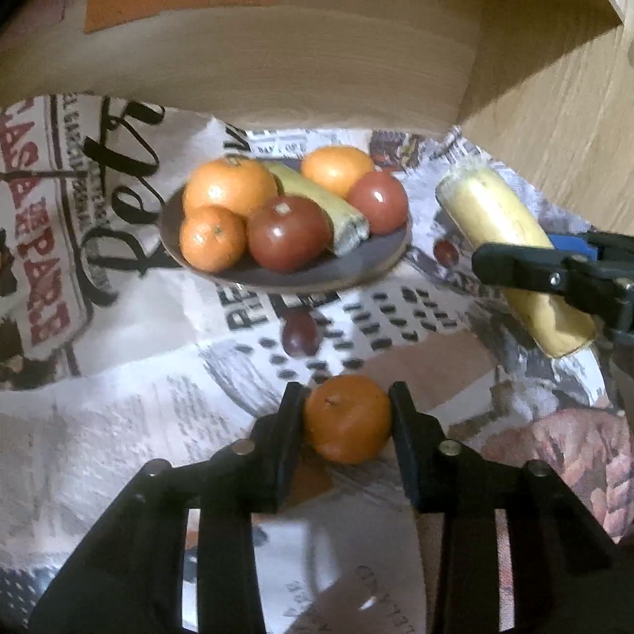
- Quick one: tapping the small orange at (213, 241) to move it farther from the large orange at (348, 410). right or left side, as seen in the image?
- right
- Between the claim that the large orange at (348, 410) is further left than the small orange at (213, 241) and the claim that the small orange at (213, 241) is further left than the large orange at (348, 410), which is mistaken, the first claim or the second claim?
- the first claim
